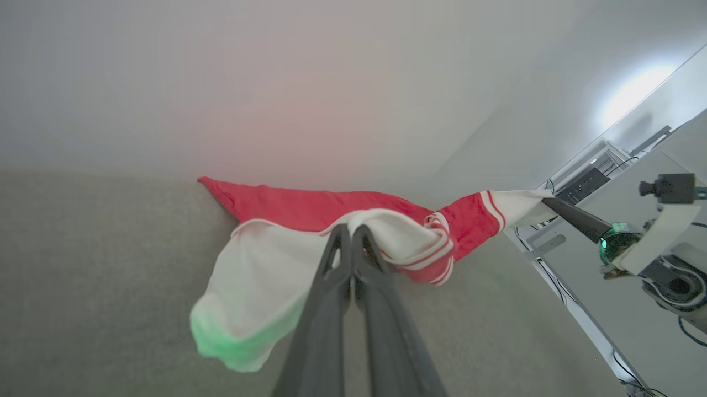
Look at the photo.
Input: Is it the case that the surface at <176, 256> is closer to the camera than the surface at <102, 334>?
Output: no
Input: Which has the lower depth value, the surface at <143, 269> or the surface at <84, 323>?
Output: the surface at <84, 323>
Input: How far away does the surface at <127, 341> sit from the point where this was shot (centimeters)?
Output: 17.2 cm
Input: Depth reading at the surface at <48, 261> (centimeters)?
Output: 18.2 cm
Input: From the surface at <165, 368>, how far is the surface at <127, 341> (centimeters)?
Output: 3.1 cm
